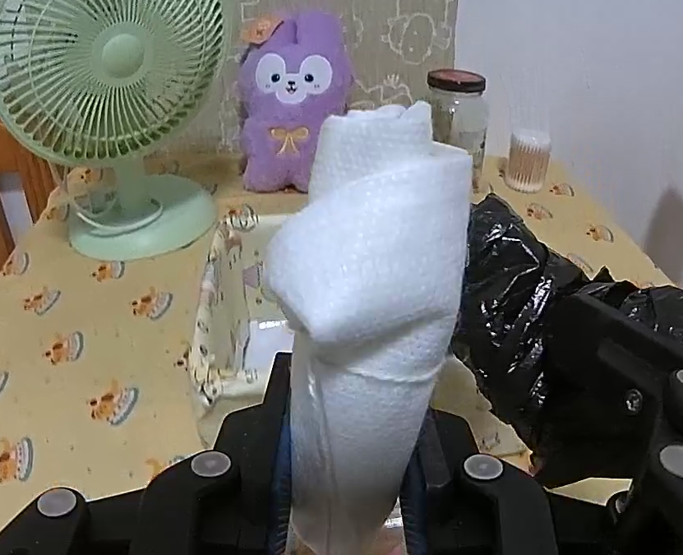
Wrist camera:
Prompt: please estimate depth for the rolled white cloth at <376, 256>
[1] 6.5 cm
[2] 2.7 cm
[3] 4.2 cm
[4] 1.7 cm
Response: [1]

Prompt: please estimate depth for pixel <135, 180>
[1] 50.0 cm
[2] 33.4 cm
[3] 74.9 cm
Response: [1]

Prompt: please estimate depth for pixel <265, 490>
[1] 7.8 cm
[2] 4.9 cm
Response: [1]

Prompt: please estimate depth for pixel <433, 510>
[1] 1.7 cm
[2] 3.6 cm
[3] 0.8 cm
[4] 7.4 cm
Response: [4]

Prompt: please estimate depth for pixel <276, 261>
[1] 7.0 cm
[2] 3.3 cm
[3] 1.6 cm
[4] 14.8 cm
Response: [1]

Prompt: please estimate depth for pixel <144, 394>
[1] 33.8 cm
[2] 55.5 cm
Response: [1]

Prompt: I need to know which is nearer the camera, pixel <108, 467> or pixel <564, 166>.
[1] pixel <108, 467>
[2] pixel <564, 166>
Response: [1]

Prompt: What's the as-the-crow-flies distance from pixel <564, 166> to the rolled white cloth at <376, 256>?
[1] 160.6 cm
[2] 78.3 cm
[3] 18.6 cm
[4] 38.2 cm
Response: [2]

